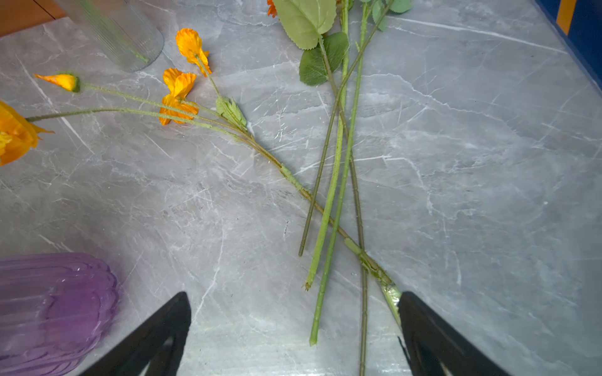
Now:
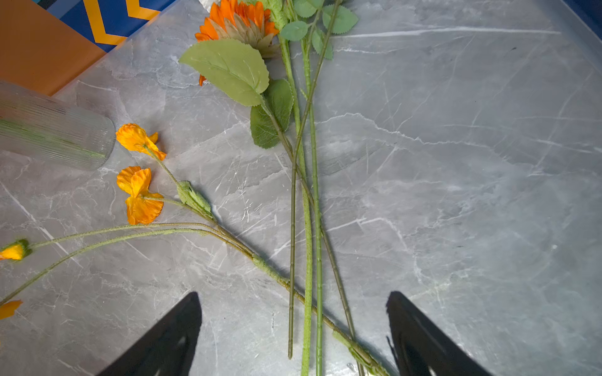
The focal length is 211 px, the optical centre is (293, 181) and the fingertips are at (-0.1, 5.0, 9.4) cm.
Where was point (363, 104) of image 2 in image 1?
[404, 69]
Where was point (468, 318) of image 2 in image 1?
[467, 248]
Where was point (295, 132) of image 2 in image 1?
[341, 77]
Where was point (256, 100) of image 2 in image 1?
[312, 43]
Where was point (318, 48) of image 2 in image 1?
[375, 17]
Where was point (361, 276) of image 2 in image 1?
[378, 201]
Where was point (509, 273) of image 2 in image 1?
[506, 217]
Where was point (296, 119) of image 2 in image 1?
[344, 67]
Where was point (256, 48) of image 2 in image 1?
out of view
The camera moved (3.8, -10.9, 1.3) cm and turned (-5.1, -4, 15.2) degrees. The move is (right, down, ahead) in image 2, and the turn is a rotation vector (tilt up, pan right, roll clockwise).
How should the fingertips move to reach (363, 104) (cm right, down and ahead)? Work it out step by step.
Same point in image 1: (404, 69)
Lens distortion: small
Corrected for the turn = (404, 69) rotated by (5.1, 4, -15.2) degrees = (391, 9)
Shift in y = 9 - 104 = -95 px
Pixels from centre = 9 - 181 = -172 px
Depth = (focal length * move down - pixels from centre * move ahead) / shift = (211 * (-10.9) - (-172) * 1.3) / (-95) = (-2299.9 - (-223.6)) / (-95) = -2076.3 / (-95) = 21.9 cm
Right of the camera: about 7.2 cm
Down from the camera: about -7.5 cm
From the fingertips = (right, down, depth) - fingertips = (7.2, -7.5, 21.9) - (-0.1, 5.0, 9.4) = (7.3, -12.5, 12.5) cm
Between the fingers? no
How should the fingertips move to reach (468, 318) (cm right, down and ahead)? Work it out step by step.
Same point in image 1: (467, 248)
Lens distortion: small
Corrected for the turn = (467, 248) rotated by (5.1, 4, -15.2) degrees = (500, 180)
Shift in y = 180 - 318 = -138 px
Pixels from centre = 180 - 181 = -1 px
Depth = (focal length * move down - pixels from centre * move ahead) / shift = (211 * (-10.9) - (-1) * 1.3) / (-138) = (-2299.9 - (-1.3)) / (-138) = -2298.6 / (-138) = 16.7 cm
Right of the camera: about 13.8 cm
Down from the camera: about 10.1 cm
From the fingertips = (right, down, depth) - fingertips = (13.8, 10.1, 16.7) - (-0.1, 5.0, 9.4) = (13.9, 5.1, 7.3) cm
Between the fingers? no
